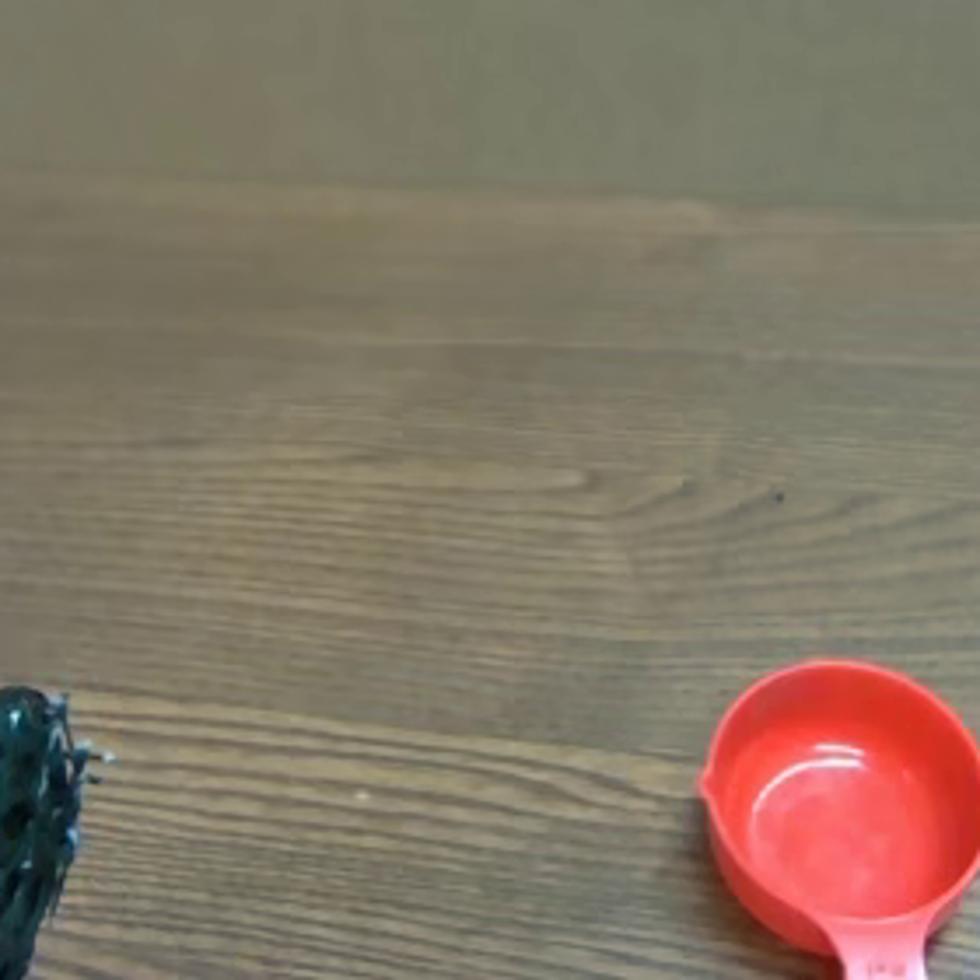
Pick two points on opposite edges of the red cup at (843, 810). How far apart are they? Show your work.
Real size ≈ 6.4 cm
Opposite edges: (710, 742), (972, 876)
Size in pixels = √((972 − 710)² + (876 − 742)²) = 294 px
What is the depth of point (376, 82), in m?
0.625
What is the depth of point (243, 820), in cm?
28.9
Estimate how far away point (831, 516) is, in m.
0.390
